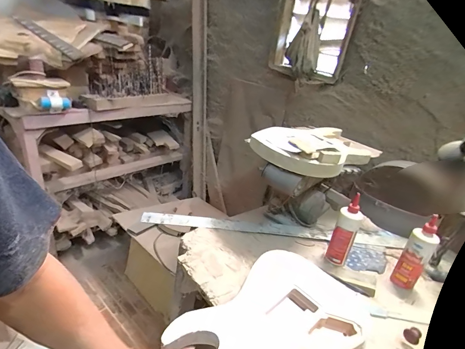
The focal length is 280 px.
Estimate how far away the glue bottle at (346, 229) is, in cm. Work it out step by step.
Opposite edges: (360, 194), (330, 262)
True span ~ 23.4 cm
Apparent span = sqrt((360 - 330)**2 + (262 - 194)**2) = 74 px
Distance = focal length * true span / apparent span = 280 * 23.4 / 74 = 88.5 cm
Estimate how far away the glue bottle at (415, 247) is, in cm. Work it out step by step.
Opposite edges: (436, 214), (399, 287)
True span ~ 23.8 cm
Apparent span = sqrt((436 - 399)**2 + (287 - 214)**2) = 82 px
Distance = focal length * true span / apparent span = 280 * 23.8 / 82 = 81.3 cm
